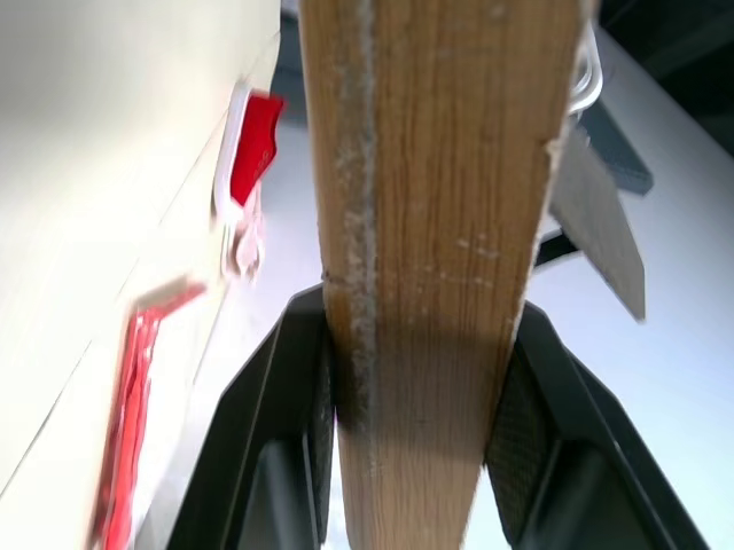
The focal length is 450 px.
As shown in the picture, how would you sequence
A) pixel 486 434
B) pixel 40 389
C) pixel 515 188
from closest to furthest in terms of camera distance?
pixel 515 188 → pixel 486 434 → pixel 40 389

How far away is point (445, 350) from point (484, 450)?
2.7cm

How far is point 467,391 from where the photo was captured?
7.2 centimetres

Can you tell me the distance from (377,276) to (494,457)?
4.2 centimetres

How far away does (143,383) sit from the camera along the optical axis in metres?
0.353

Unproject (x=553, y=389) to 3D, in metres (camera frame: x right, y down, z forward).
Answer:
(0.026, 0.016, 0.062)

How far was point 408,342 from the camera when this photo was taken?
0.067 metres

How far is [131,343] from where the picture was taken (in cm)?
35.1

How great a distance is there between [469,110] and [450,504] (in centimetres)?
8.0

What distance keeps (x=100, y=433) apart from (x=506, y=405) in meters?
0.367

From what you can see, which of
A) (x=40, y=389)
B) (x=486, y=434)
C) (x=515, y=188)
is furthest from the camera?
(x=40, y=389)

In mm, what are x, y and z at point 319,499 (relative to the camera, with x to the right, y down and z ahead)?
(-6, 34, 68)

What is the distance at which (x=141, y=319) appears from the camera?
376mm

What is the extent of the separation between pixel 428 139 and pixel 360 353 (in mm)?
33

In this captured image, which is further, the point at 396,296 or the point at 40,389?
the point at 40,389

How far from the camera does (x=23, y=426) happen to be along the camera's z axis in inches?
9.21

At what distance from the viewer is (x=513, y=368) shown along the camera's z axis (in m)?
0.068

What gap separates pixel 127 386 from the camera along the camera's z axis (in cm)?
35.1

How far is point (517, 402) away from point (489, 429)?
0.044ft

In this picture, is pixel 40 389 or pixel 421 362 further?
pixel 40 389

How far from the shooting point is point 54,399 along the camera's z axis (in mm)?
259

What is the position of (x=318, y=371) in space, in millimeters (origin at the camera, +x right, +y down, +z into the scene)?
(-6, 14, 64)

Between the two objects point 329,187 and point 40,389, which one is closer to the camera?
point 329,187
